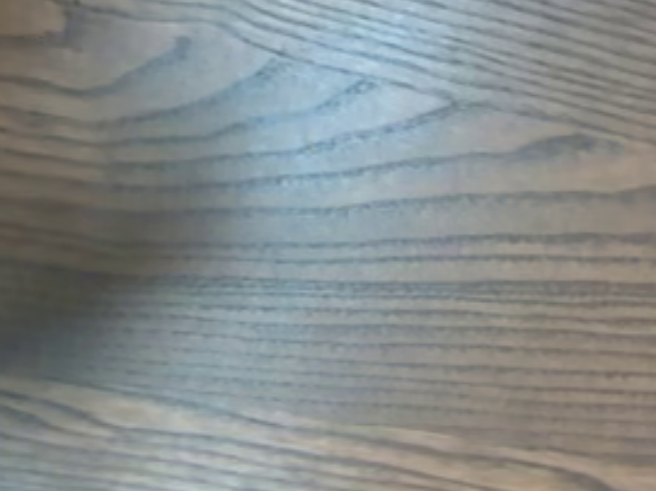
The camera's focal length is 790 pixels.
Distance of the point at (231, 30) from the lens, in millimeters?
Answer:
249 millimeters
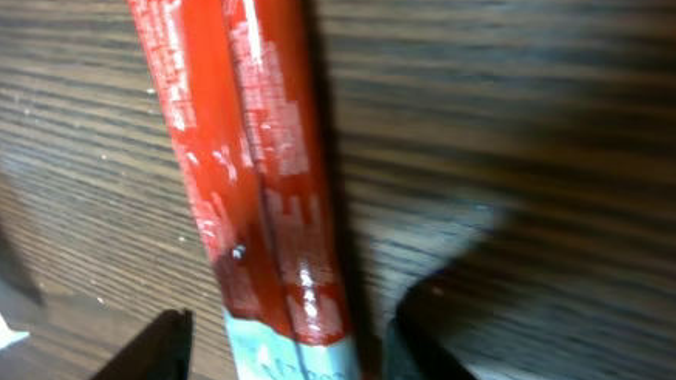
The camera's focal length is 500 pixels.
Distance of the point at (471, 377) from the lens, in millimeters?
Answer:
72 millimeters
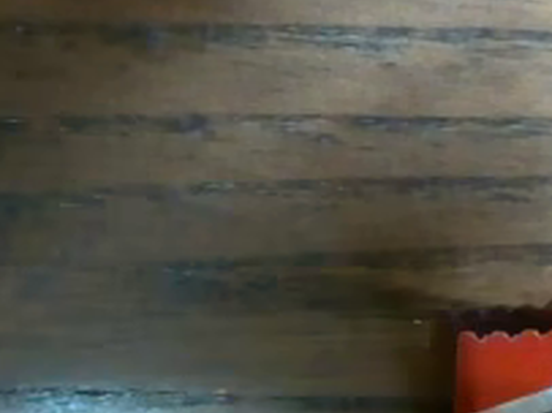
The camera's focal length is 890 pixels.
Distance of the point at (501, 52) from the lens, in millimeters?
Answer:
71 millimeters
